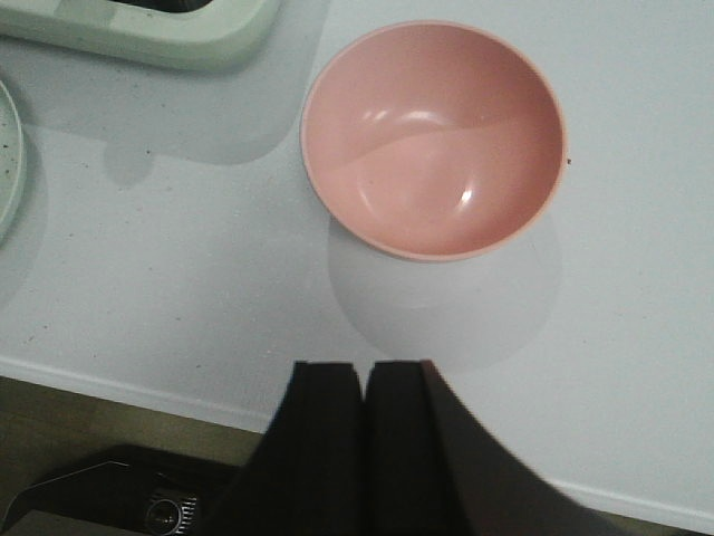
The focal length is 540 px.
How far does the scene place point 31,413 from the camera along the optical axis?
1006 millimetres

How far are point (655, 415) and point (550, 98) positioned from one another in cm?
17.3

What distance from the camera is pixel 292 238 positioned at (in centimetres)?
31.8

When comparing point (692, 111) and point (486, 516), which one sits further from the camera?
point (692, 111)

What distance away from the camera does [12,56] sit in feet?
1.16

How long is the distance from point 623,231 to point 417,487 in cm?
28.5

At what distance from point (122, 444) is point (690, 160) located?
0.98m

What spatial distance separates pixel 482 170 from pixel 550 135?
0.04 meters

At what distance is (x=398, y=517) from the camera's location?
72 millimetres

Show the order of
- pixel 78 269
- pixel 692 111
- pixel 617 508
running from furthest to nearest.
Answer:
pixel 692 111 → pixel 78 269 → pixel 617 508

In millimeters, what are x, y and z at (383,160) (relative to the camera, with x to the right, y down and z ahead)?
(13, -56, 320)

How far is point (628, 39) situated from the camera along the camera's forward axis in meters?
0.36

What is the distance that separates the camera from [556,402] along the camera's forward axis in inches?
11.45

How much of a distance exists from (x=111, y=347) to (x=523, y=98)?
259 millimetres

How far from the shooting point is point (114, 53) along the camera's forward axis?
318 mm

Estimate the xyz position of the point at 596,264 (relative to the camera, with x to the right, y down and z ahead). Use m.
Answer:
(0.134, 0.005, 0.312)

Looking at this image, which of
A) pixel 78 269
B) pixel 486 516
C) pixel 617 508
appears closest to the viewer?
pixel 486 516

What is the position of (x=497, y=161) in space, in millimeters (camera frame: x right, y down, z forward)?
(74, -52, 301)

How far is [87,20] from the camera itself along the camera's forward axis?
0.30m

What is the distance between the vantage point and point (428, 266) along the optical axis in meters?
0.31

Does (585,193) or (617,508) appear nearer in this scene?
(617,508)

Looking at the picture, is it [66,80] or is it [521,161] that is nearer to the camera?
[521,161]

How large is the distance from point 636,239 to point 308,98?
202mm
